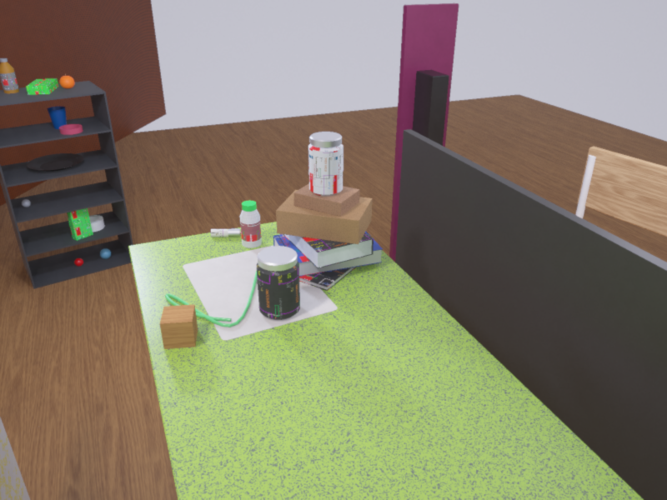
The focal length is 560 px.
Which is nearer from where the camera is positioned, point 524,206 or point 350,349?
point 350,349

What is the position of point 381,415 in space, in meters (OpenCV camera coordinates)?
(0.067, 0.230, 0.786)

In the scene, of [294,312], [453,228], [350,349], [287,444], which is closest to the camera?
[287,444]

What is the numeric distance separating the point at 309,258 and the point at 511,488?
56.2cm

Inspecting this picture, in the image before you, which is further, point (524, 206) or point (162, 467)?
point (162, 467)

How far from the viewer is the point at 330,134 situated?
1067 mm

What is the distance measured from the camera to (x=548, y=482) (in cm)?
68.7

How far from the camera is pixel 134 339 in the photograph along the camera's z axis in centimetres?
245.1

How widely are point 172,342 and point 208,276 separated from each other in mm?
232

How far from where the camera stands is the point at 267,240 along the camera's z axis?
126.4 centimetres

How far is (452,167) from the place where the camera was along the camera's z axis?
1221 mm

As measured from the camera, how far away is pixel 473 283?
48.19 inches

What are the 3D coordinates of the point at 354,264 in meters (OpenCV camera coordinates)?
(0.043, 0.029, 1.137)

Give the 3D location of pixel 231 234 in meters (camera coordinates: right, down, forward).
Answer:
(-0.229, -0.035, 1.268)

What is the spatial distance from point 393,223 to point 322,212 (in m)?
1.875

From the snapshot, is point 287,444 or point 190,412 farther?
point 190,412

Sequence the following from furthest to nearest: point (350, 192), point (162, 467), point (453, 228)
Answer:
point (162, 467)
point (453, 228)
point (350, 192)

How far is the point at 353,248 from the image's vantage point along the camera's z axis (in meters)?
1.093

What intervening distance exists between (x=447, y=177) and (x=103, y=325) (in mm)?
1893

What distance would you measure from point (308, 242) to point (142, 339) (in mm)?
1619

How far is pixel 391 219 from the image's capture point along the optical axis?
294.2 cm

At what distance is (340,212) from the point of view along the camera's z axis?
106.8 cm

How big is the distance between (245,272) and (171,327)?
0.261m
